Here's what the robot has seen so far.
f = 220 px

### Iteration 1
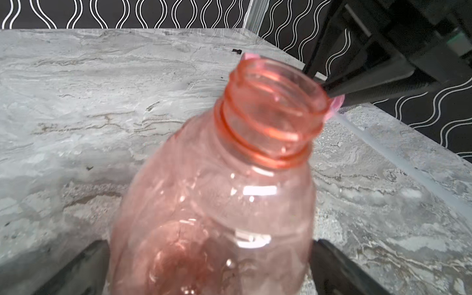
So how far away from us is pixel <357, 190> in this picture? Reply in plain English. From where the picture was taken, pixel <357, 190> is about 25.6 cm away.
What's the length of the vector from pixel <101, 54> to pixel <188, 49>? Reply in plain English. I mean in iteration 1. Pixel <101, 54> and pixel <188, 49> sit about 14.6 cm from each other.
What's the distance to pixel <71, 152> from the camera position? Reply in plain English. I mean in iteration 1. Along the camera's viewing axis, pixel <71, 152> is 16.5 cm out.

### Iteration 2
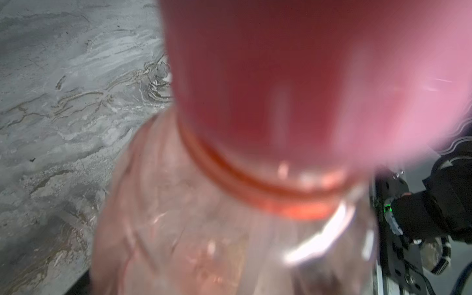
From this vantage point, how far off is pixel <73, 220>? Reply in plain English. Seen from the camera, pixel <73, 220> lies at a depth of 20.1 cm.
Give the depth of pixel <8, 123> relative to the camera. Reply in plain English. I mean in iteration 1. The estimated depth of pixel <8, 123> from the camera is 16.2 cm.

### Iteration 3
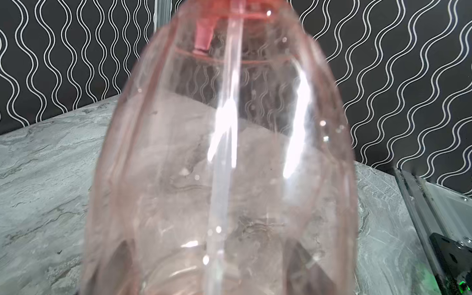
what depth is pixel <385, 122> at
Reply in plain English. From the lens, pixel <385, 122> is about 55.6 cm away.
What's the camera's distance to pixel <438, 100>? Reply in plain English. Pixel <438, 100> is at a depth of 50.5 cm.
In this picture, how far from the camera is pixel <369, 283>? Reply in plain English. Along the camera's viewing axis, pixel <369, 283> is 32.1 cm out.

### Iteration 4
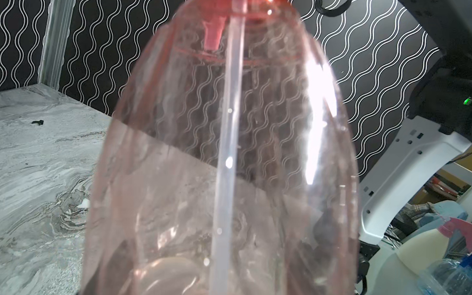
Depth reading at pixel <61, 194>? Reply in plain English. Pixel <61, 194> has a depth from the camera of 32.1 cm.
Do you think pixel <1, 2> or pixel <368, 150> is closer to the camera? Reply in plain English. When pixel <1, 2> and pixel <368, 150> are compared by distance to the camera, the closer is pixel <1, 2>.

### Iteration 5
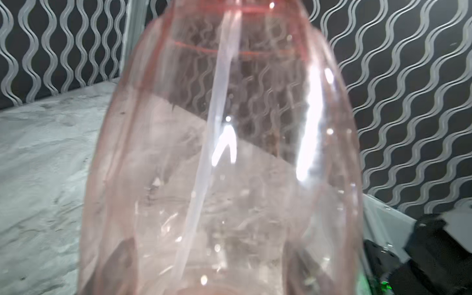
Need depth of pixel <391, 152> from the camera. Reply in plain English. Judging by eye, pixel <391, 152> is 61.7 cm from the camera.
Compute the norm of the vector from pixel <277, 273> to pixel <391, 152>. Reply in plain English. The direct distance between pixel <277, 273> and pixel <391, 152> works out to 62.1 cm.
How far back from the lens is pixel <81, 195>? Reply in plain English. From the lens, pixel <81, 195> is about 30.2 cm away.

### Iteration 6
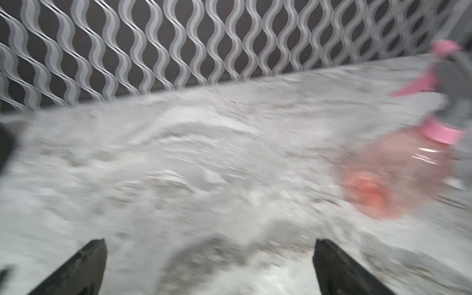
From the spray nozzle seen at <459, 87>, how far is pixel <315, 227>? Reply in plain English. Between the spray nozzle seen at <459, 87> and pixel <315, 227>, the distance is 20.1 cm.
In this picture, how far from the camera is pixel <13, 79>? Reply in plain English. In camera coordinates, pixel <13, 79> has a depth of 40.2 cm.
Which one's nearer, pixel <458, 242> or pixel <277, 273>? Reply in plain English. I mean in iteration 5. Of pixel <458, 242> and pixel <277, 273>, the camera is closer to pixel <277, 273>.
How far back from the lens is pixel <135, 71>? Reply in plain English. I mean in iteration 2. Judging by eye, pixel <135, 71> is 30.4 cm from the camera.
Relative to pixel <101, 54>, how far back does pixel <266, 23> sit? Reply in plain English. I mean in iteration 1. Along the optical axis, pixel <266, 23> is offset behind pixel <101, 54> by 32.0 cm.
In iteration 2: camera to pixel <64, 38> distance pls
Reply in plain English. The image puts pixel <64, 38> at a depth of 27.1 cm.
